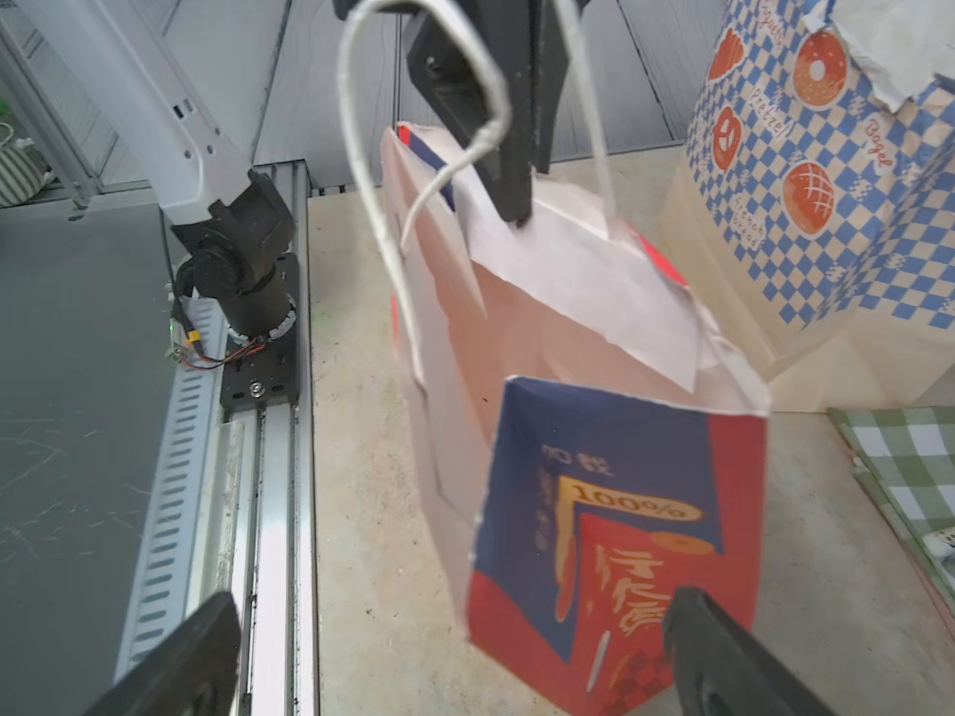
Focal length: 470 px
**Say how the jaws should travel, in their own frame, to arrive at the bag at <865, 221>.**
24.3 cm to the right / 1.5 cm up / 22.3 cm forward

